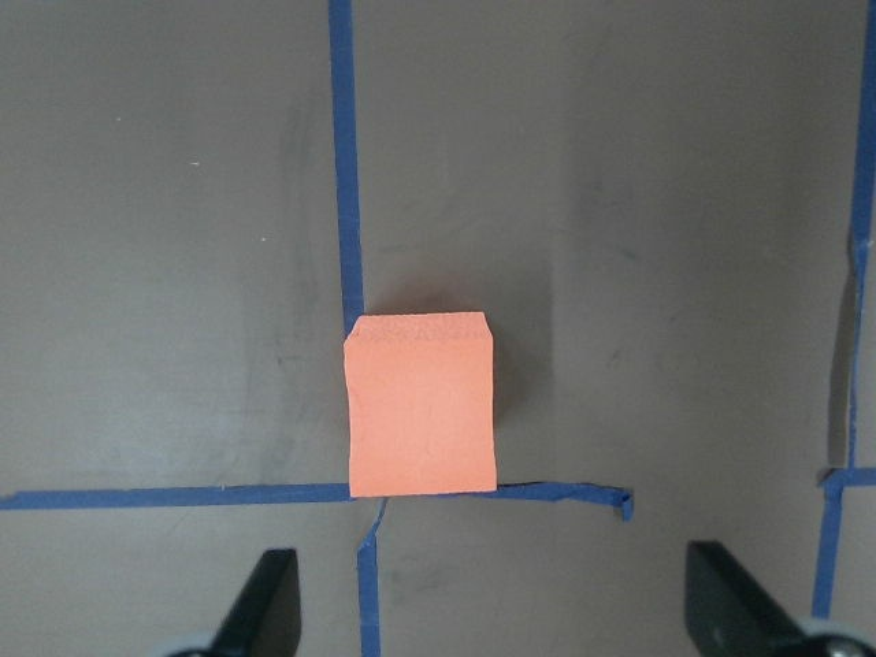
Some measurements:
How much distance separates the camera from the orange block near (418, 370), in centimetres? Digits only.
24.9

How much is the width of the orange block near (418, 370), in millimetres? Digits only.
56

